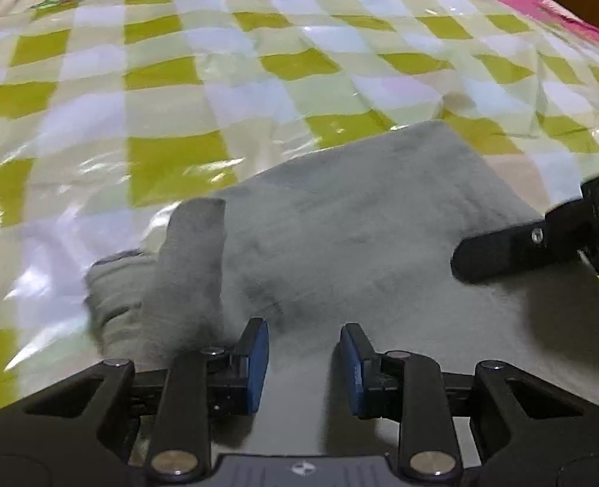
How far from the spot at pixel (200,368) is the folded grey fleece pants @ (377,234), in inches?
Roughly 4.4 inches.
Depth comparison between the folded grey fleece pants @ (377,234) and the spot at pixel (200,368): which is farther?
The folded grey fleece pants @ (377,234).
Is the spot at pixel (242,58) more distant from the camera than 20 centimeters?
Yes.
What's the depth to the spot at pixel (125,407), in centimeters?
Roughly 8.4 centimeters.
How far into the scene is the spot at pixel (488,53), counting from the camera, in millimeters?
Roughly 414 millimeters.
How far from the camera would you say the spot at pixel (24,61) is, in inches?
Roughly 11.8 inches.
